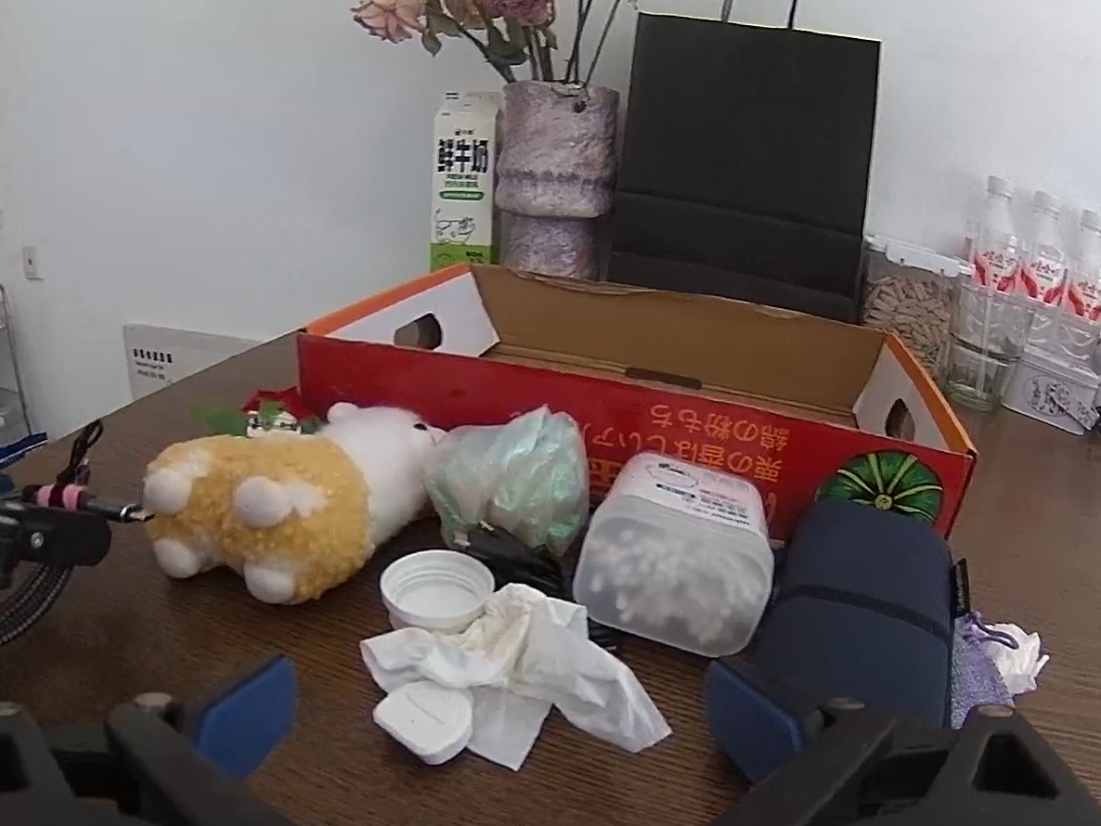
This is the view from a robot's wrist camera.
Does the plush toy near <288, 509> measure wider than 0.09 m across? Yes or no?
no
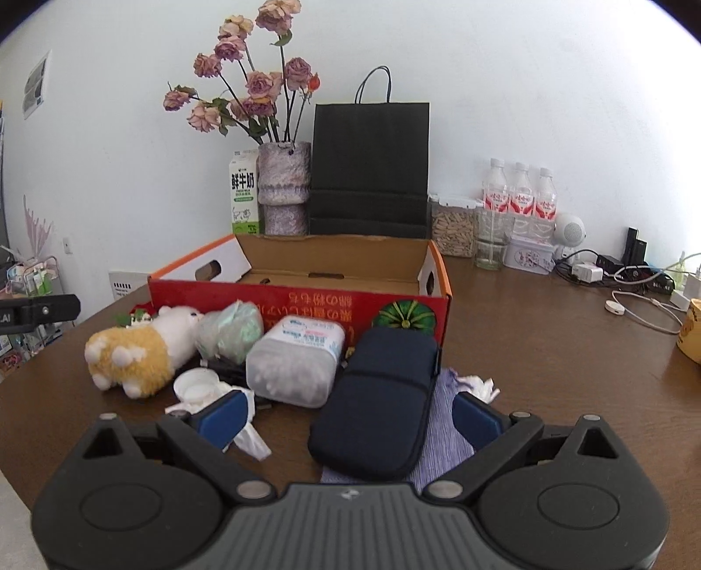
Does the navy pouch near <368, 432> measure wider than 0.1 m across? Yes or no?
no
